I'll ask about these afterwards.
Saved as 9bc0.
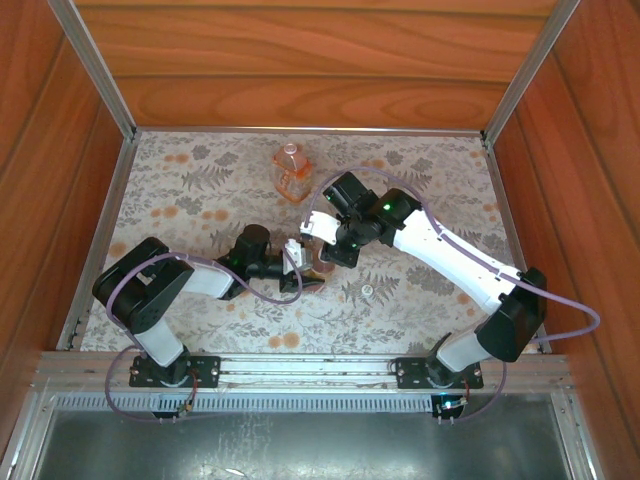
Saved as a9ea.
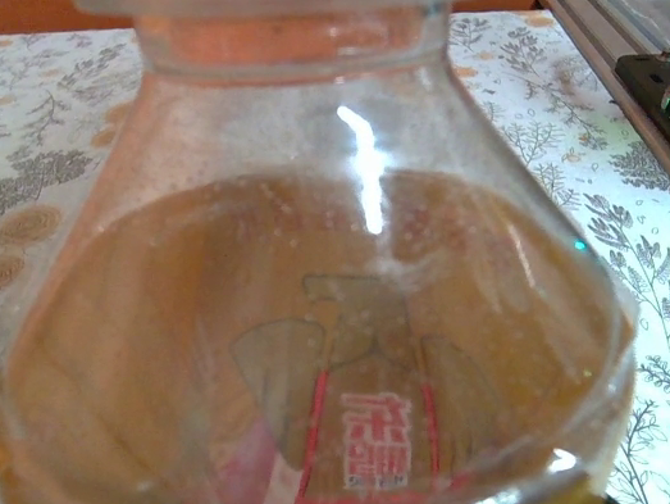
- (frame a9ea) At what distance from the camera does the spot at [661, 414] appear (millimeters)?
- 186 mm.
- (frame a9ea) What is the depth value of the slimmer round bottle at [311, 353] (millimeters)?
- 208 mm.
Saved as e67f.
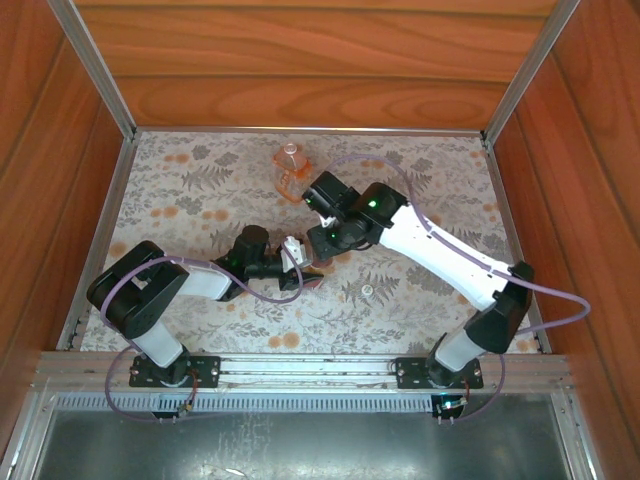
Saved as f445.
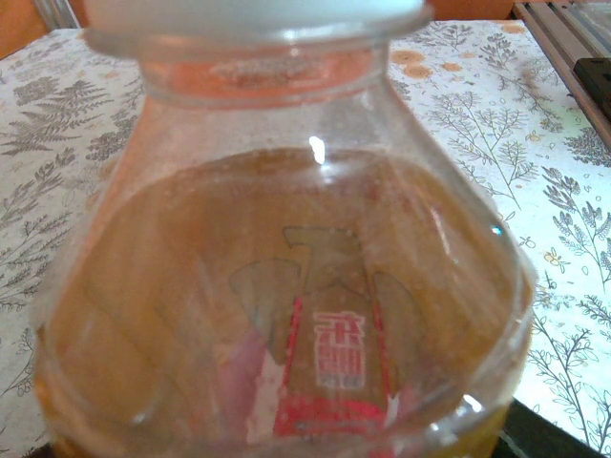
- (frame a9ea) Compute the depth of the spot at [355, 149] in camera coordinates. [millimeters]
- 333 mm.
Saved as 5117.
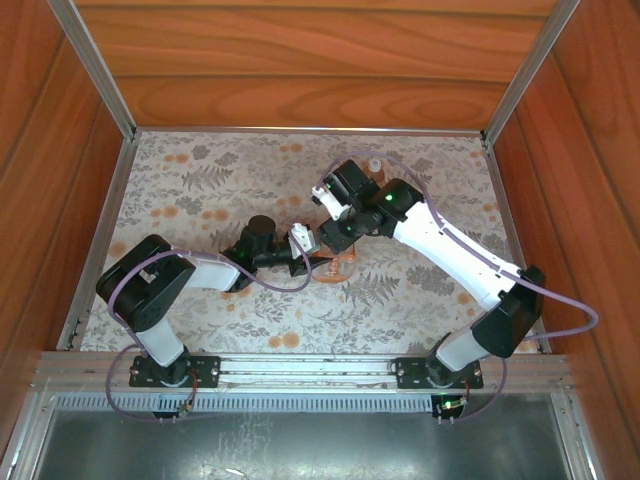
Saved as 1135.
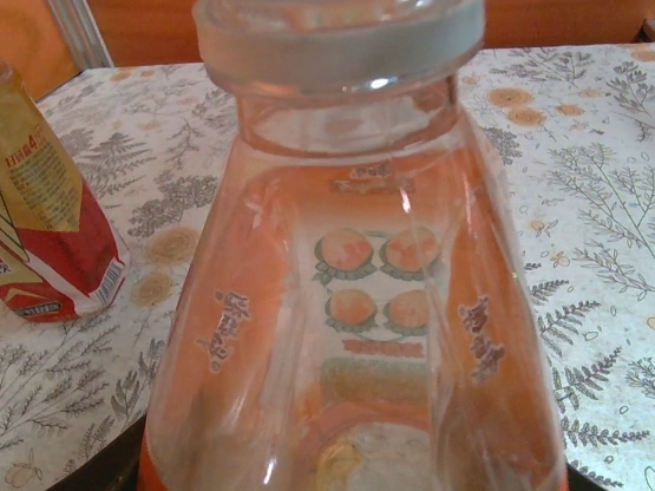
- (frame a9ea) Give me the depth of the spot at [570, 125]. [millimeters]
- 349 mm.
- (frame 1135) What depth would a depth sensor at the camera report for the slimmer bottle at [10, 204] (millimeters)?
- 220 mm.
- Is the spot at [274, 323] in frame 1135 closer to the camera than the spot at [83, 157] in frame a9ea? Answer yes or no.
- Yes.
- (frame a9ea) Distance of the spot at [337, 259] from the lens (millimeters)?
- 255 mm.
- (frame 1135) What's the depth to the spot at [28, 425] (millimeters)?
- 229 mm.
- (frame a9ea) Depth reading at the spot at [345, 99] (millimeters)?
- 376 mm.
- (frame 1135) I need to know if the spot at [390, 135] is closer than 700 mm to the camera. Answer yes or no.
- Yes.
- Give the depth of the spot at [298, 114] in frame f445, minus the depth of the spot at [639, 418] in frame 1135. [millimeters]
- 144 mm.
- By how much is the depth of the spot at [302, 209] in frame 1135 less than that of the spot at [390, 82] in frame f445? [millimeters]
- 67 mm.
